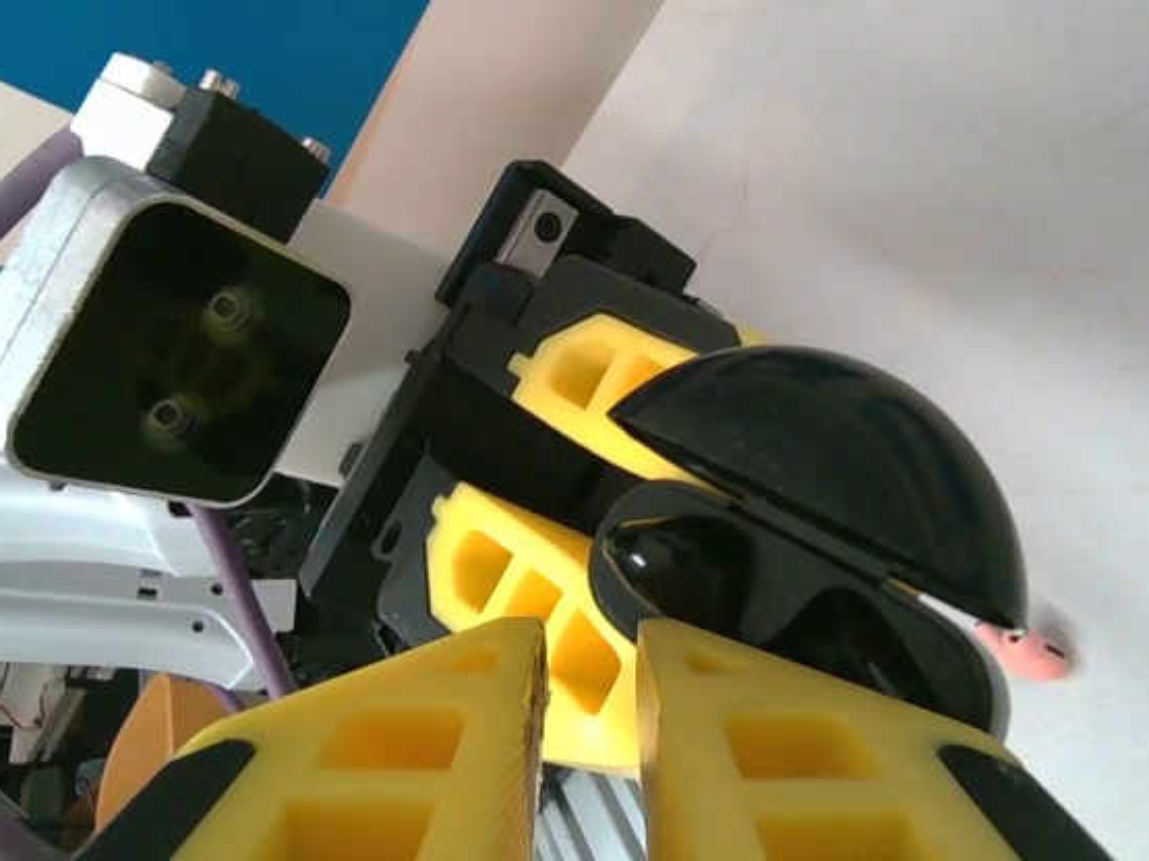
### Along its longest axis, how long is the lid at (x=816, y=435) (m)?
roughly 0.037 m

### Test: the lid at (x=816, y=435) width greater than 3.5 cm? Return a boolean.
false

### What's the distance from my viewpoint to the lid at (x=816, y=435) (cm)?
roughly 8.1 cm

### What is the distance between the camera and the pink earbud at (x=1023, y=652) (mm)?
roughly 273 mm

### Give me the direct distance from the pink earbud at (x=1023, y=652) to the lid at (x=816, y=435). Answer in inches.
roughly 9.8 in

